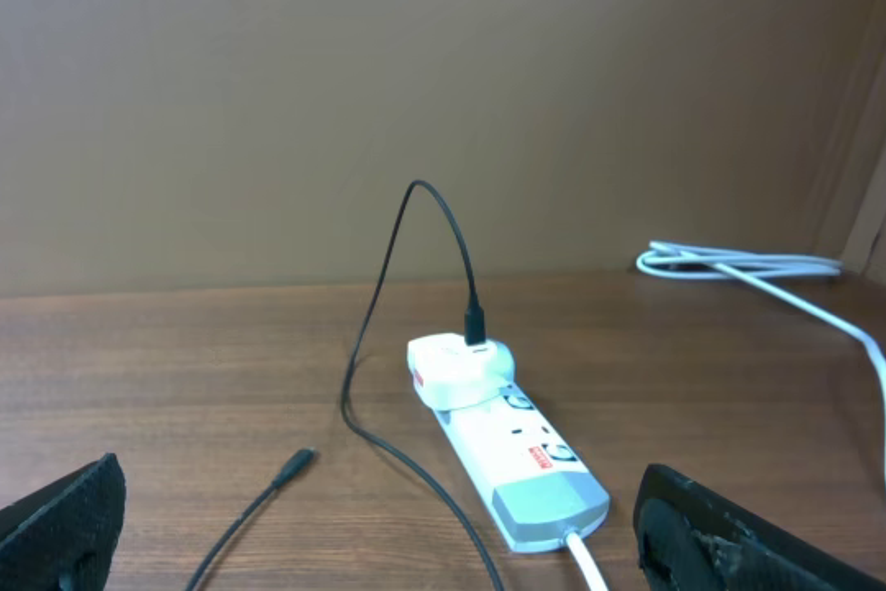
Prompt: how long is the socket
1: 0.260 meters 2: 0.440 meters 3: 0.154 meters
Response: 3

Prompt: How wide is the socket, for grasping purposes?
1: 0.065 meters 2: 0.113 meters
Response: 1

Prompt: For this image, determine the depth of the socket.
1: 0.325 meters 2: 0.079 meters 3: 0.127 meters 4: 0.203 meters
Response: 1

